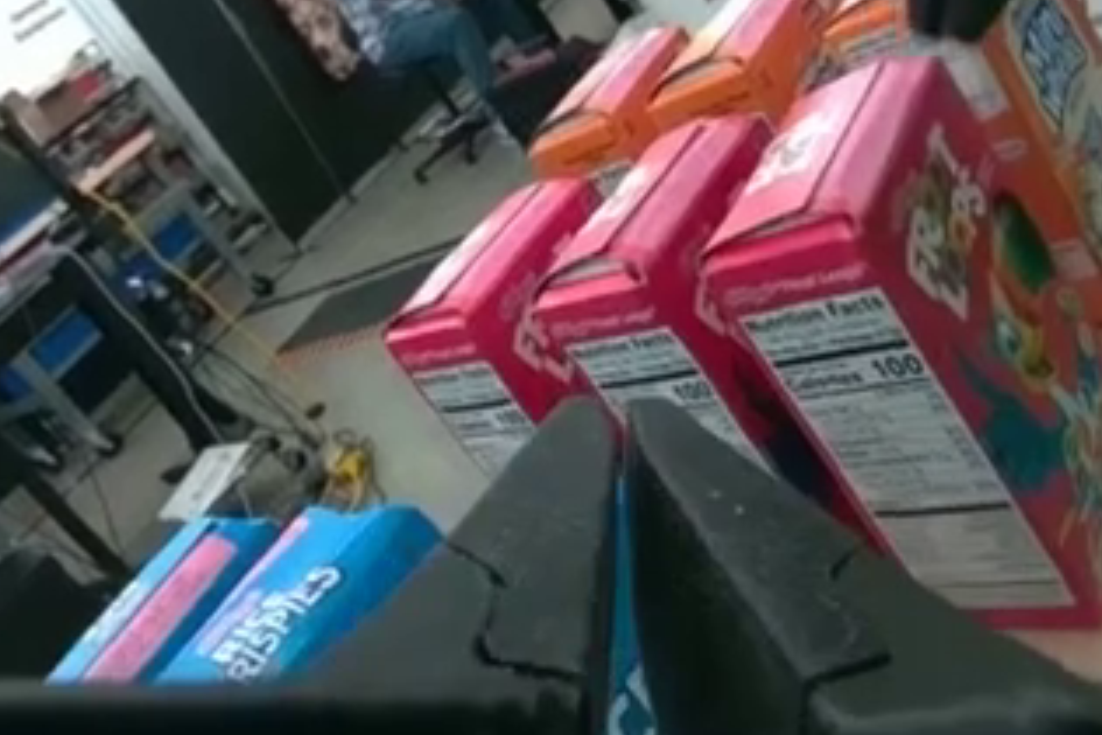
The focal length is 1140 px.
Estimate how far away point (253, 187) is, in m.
5.450
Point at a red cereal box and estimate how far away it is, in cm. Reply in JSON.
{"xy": [879, 271], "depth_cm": 22.6}
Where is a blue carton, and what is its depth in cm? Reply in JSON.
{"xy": [337, 565], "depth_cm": 22.6}
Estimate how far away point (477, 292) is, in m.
0.323
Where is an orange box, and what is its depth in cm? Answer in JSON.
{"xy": [739, 68], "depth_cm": 35.4}
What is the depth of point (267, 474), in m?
3.395
